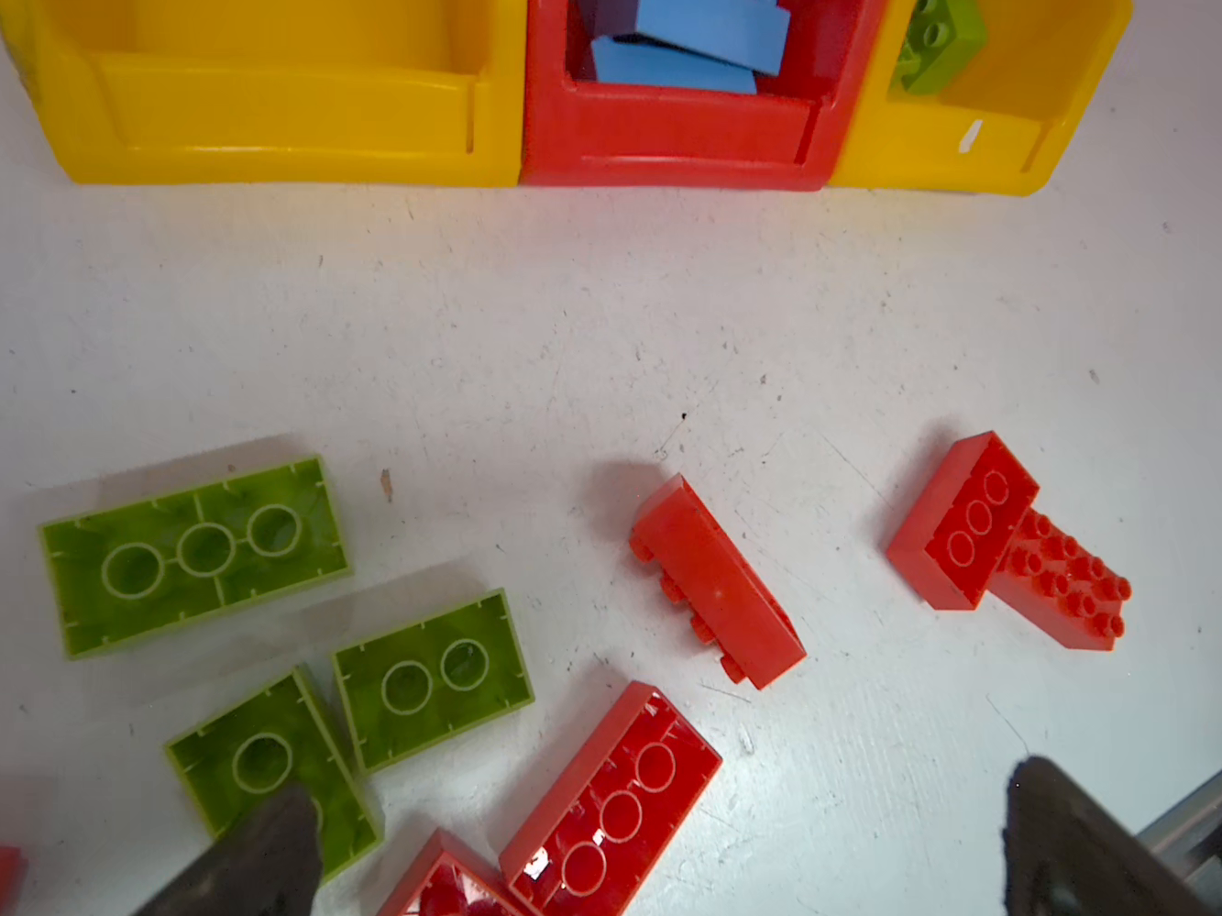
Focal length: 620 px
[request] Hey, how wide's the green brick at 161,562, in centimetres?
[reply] 3.1 centimetres.
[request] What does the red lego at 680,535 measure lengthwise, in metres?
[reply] 0.066 metres.
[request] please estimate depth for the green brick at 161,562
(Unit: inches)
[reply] 6.1 inches.
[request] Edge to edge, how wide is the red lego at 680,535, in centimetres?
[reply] 2.1 centimetres.
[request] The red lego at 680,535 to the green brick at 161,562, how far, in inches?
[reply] 5.5 inches.
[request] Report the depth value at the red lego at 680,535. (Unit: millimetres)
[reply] 191 millimetres.
